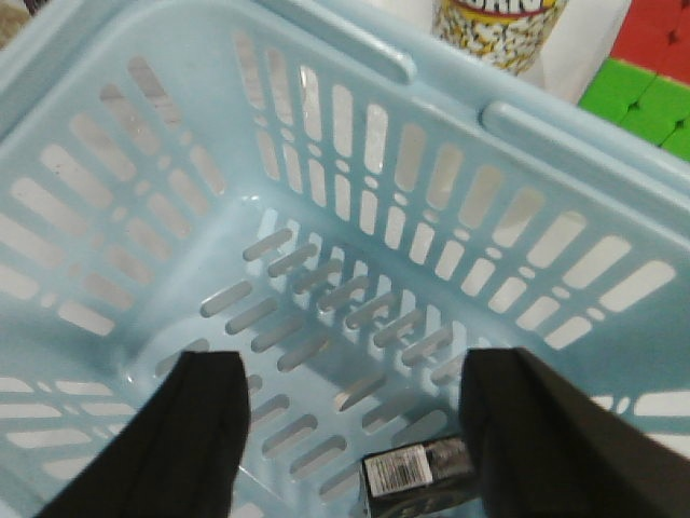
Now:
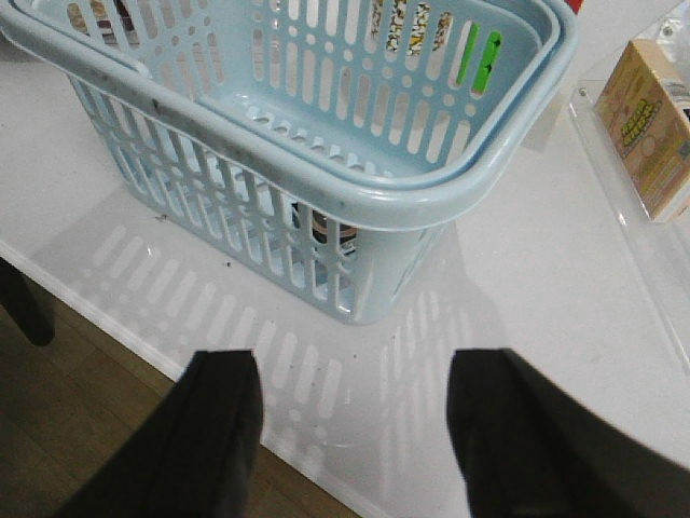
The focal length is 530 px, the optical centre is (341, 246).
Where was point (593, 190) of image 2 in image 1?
out of view
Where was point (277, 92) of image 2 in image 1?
[300, 196]
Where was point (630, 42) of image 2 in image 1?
out of view
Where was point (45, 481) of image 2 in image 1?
hidden
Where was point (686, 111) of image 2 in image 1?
out of view
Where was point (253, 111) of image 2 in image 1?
[270, 218]
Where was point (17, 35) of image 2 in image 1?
out of view
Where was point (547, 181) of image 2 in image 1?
out of view
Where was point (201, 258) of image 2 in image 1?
hidden
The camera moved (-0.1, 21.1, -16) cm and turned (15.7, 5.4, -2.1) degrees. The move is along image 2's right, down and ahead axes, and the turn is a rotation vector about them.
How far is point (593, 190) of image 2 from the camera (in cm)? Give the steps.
In image 1: out of view, so can't triangulate
Depth by eye ≈ 49.7 cm
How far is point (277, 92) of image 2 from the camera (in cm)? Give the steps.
In image 1: (300, 196)
Lens distortion: small
Without the rotation = (300, 196) rotated by (-15.7, -5.4, 2.1) degrees = (247, 340)
Disparity in y = 340 - 92 = 248 px
Pixels from centre = 340 - 246 = 94 px
Depth = (focal length * move down - pixels from centre * move ahead) / disparity = (530 * 21.1 - 94 * (-16)) / 248 = (11183 - (-1504)) / 248 = 12687 / 248 = 51.2 cm
